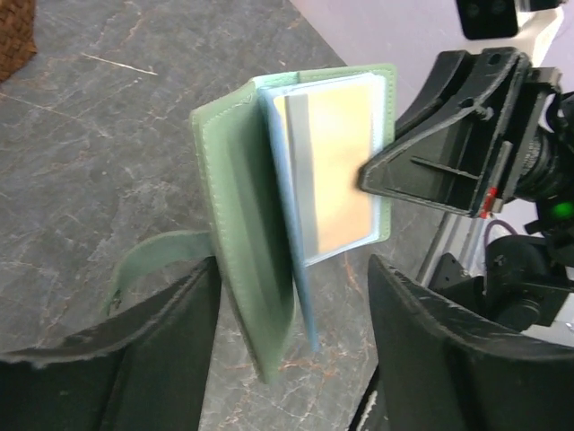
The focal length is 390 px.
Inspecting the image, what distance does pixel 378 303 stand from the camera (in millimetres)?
118

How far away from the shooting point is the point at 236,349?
0.312 meters

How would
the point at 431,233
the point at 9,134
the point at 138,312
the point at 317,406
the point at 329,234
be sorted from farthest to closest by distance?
the point at 431,233 > the point at 317,406 > the point at 9,134 > the point at 329,234 > the point at 138,312

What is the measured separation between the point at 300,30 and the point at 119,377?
25.02 inches

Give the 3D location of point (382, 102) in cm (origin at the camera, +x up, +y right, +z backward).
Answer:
(5.9, 5.0, -20.0)

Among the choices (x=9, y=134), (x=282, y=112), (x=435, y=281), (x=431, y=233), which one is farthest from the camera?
(x=431, y=233)

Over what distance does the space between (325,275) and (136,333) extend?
33.1cm

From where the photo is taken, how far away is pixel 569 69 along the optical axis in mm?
521

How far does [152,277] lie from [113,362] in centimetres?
25.1

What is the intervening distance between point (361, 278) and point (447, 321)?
352 millimetres

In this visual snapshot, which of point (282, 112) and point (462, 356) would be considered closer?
point (462, 356)

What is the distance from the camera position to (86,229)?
0.291 m

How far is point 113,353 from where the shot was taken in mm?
66

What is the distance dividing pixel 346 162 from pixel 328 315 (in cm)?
22.0

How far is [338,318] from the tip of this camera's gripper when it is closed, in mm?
253

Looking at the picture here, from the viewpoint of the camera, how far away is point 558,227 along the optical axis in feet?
0.971

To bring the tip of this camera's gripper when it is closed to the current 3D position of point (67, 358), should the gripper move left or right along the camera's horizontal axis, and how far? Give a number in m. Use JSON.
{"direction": "left", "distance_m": 0.034}

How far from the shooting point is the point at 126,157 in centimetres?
33.7

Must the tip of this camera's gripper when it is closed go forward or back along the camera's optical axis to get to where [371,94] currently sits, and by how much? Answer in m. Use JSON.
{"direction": "forward", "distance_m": 0.044}

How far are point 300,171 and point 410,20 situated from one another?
1.751 feet

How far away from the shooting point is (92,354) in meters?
0.063

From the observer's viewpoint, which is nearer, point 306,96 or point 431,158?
point 306,96

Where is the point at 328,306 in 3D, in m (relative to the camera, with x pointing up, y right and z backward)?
(-0.091, 0.042, -0.384)

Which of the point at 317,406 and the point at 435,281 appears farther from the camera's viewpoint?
the point at 435,281

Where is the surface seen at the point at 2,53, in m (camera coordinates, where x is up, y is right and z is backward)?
(0.117, -0.206, -0.284)

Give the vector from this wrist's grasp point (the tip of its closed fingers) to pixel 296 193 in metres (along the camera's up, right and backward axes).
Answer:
(0.030, 0.002, -0.037)

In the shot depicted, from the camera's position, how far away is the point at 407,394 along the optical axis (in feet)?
0.288
